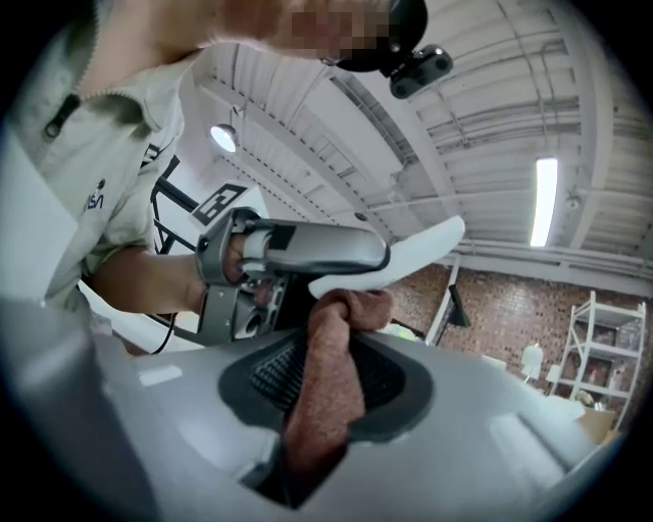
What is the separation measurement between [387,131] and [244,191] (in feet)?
7.631

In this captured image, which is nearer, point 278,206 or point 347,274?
point 347,274

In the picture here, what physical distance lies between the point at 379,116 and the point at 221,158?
212.17 inches

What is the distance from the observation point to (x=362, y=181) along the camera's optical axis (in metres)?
2.849

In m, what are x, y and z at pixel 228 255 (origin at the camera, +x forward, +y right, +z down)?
(0.112, -0.081, 0.000)

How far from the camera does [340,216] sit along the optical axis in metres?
4.648

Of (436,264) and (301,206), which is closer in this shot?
(436,264)

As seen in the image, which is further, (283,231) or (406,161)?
(406,161)

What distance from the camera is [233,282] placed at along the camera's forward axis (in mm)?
112

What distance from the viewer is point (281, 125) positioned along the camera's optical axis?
2290 millimetres

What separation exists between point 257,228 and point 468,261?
341.3cm

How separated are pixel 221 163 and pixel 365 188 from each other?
16.405 feet

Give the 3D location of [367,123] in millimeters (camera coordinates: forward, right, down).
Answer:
(1467, 468, -1547)

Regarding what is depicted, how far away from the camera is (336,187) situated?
304.8 centimetres

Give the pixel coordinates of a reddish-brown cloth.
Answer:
(332,383)

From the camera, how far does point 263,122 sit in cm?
214.3

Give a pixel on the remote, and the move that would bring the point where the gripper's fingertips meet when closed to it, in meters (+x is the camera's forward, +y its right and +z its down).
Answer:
[408, 259], offset (-0.001, 0.066, -0.050)

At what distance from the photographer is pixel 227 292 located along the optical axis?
107 millimetres

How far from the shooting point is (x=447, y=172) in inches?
64.83
